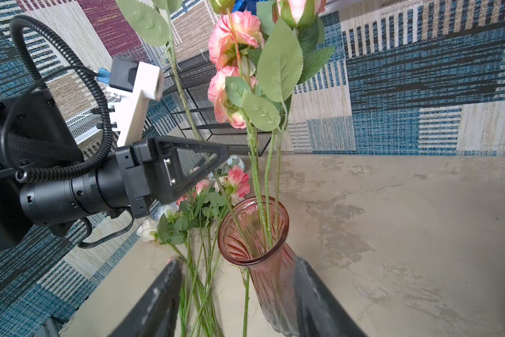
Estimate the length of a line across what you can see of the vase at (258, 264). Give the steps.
Actual size ≈ 20.2 cm
Edges: (247, 198), (269, 322)
Size in pixels = √((269 - 247)² + (322 - 198)²) = 126 px
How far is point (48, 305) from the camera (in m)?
0.593
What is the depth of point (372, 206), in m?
0.462
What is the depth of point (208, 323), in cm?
40.5
